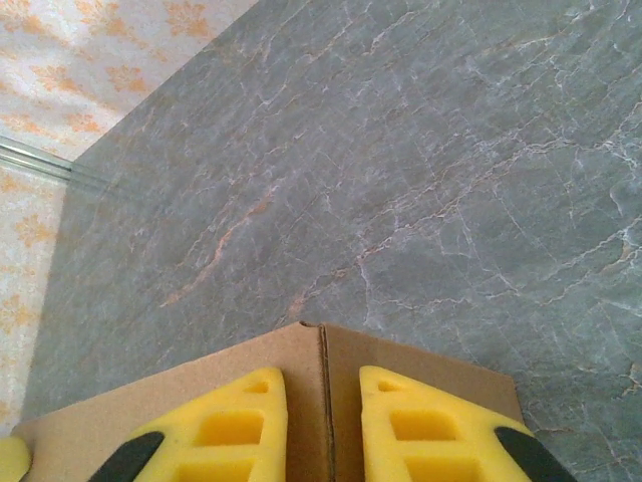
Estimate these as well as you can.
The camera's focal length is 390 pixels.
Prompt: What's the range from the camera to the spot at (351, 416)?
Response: 8.0cm

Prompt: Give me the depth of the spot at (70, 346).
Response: 51.5cm

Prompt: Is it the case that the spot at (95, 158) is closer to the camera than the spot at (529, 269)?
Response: No

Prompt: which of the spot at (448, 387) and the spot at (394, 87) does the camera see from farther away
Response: The spot at (394, 87)

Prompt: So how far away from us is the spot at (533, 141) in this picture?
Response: 20.5cm

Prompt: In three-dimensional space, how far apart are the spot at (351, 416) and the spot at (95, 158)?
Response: 69.5cm

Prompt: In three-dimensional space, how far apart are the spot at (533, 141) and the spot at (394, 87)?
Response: 10.7cm

